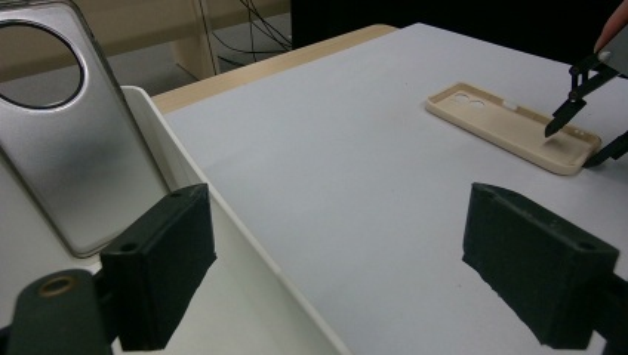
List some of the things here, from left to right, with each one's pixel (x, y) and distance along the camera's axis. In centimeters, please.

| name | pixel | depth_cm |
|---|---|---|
| clear phone case | [83, 159] | 22.6 |
| white plastic box | [245, 303] | 21.0 |
| beige phone case | [517, 129] | 36.0 |

